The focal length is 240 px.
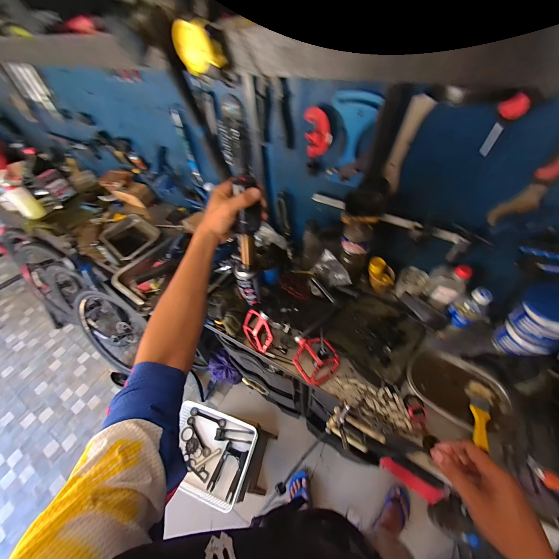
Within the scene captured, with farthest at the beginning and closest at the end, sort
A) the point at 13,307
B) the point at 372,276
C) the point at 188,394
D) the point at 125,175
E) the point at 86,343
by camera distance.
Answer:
the point at 13,307
the point at 86,343
the point at 188,394
the point at 125,175
the point at 372,276

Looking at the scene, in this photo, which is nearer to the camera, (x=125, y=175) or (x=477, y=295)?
(x=477, y=295)

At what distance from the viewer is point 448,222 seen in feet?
1.797

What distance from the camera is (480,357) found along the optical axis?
0.617 m

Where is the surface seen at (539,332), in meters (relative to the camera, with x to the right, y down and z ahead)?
(0.578, 0.119, 0.529)

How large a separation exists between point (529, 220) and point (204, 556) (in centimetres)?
71.3

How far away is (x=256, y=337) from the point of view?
0.678 meters

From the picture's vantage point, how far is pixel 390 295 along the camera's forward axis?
765 millimetres

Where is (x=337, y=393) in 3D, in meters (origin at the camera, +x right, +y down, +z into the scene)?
(0.147, 0.291, 0.608)

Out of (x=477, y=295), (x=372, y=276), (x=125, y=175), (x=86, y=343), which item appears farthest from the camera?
(x=86, y=343)

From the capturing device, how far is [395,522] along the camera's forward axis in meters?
0.997

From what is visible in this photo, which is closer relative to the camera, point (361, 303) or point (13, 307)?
point (361, 303)

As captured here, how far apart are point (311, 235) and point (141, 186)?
919 mm

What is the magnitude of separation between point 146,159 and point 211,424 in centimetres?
113.5

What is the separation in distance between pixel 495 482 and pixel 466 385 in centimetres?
33.4

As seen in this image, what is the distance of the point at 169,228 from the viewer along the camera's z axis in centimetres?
105.1

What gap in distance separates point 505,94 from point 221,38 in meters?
0.439

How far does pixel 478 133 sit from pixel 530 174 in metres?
0.119

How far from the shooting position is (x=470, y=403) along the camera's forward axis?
21.93 inches

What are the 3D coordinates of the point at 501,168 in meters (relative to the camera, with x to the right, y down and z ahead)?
(0.410, -0.205, 0.439)

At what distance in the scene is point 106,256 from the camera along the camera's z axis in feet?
3.043

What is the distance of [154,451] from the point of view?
24.3 cm

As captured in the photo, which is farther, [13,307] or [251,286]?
[13,307]
